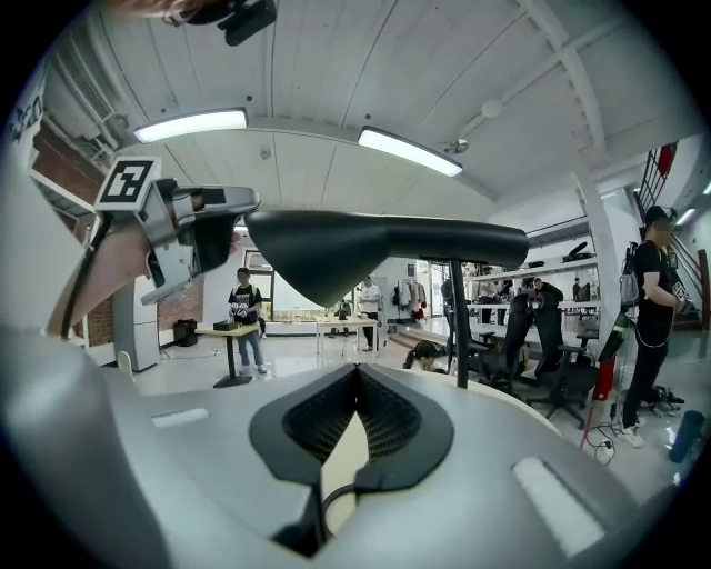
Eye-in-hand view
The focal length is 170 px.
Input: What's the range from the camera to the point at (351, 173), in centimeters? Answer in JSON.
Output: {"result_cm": 156.4}
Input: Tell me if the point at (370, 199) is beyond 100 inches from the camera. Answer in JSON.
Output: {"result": false}
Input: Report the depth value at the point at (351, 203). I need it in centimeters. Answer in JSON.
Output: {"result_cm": 214.9}
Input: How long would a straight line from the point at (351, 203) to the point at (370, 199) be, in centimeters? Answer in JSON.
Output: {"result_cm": 27.6}
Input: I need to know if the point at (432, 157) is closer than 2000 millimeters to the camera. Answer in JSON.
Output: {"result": true}
